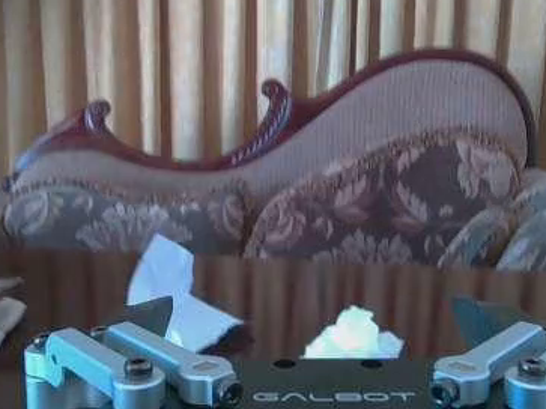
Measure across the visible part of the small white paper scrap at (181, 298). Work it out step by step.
Actual span ≈ 9.7 cm
Edges: (138, 261), (223, 333)
Span in pixels = √((223 − 138)² + (333 − 261)²) = 111 px
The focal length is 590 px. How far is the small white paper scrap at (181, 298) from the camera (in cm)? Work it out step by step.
Depth = focal length × actual span ÷ span in pixels = 590 × 9.7 ÷ 111 = 51.6 cm
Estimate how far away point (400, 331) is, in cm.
50.7
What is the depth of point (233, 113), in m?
2.40
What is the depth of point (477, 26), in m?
2.31
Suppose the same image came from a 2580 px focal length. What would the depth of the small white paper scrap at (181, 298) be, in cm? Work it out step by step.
Depth = focal length × actual span ÷ span in pixels = 2580 × 9.7 ÷ 111 = 225.5 cm
